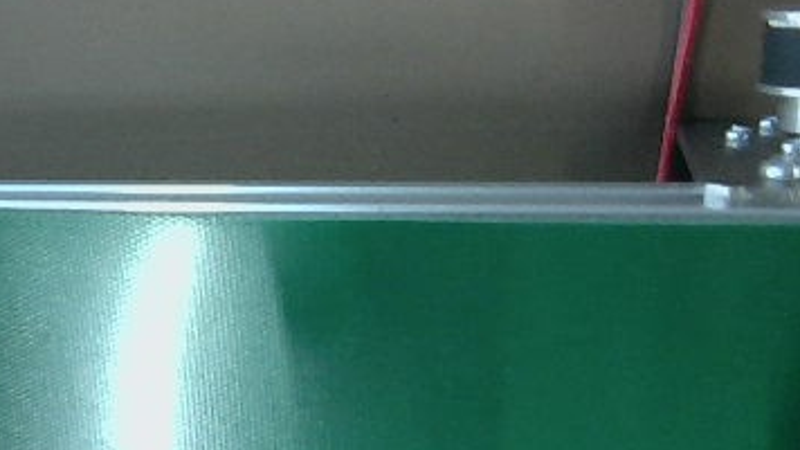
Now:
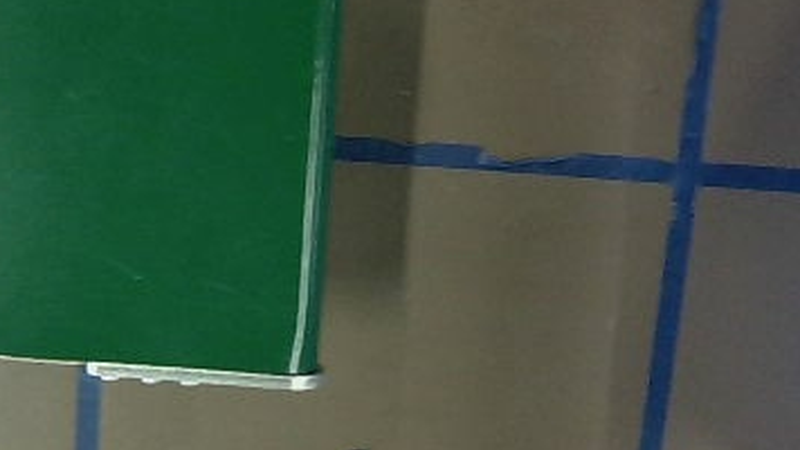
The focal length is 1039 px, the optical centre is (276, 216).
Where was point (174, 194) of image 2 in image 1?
out of view
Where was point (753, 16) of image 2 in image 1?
out of view
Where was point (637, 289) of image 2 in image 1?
out of view
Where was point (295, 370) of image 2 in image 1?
out of view
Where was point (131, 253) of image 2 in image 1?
out of view
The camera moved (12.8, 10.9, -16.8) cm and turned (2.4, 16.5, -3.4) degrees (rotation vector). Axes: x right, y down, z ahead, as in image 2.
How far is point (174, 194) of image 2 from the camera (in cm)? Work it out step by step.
In image 1: out of view, so can't triangulate
Depth by eye: about 35.6 cm
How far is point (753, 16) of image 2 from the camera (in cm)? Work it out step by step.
In image 1: out of view, so can't triangulate
Depth by eye: about 41.1 cm
